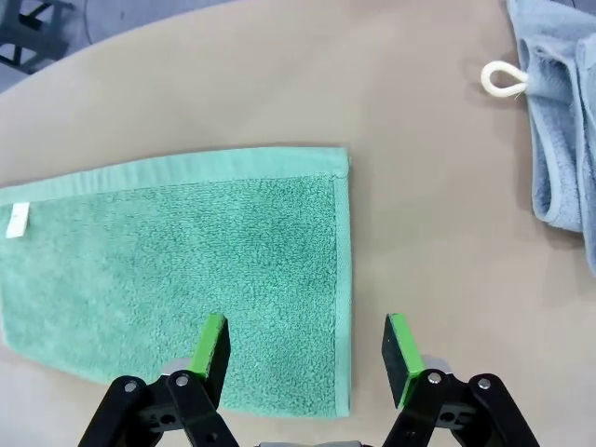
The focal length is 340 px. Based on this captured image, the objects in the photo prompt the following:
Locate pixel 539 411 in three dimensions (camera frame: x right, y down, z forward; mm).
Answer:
(191, 144, 192)

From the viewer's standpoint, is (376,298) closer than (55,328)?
Yes

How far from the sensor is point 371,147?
188mm

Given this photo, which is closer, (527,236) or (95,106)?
(527,236)

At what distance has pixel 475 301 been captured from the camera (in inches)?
7.48

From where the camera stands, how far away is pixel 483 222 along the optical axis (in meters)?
0.183

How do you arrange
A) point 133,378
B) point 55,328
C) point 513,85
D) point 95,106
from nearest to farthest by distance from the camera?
point 133,378 < point 513,85 < point 95,106 < point 55,328

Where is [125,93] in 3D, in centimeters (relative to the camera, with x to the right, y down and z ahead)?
(-12.8, -10.0, 20.8)

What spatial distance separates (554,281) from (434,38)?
176 millimetres

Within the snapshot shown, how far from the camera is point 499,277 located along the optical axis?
18.5 cm

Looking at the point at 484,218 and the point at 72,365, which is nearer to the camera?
the point at 484,218

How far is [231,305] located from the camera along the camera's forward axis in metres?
0.214

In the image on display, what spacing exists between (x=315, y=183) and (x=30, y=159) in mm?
261

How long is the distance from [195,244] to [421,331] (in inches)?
6.14

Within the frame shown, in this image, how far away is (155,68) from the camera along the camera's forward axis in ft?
0.665

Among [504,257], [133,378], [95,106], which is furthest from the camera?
[95,106]

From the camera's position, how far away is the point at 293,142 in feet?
0.641

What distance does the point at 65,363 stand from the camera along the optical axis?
257 mm

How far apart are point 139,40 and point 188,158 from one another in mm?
106

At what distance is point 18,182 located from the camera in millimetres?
238

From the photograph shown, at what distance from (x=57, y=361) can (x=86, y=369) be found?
4.7 centimetres

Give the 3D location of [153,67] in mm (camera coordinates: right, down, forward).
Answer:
(-104, -116, 203)

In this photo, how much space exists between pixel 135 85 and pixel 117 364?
224 mm
